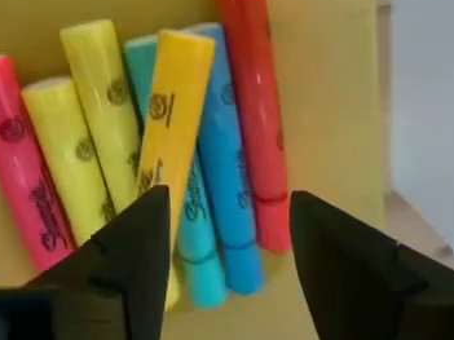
which way from the jaws is the yellow marker at [88, 39] in the image, right or left?
left
Would 3 cm of travel straight ahead put the fingertips further forward than the yellow marker at [88, 39]? Reply YES or NO.
NO
gripper needs to back off from the yellow marker at [88, 39] — up or down in the frame?
down
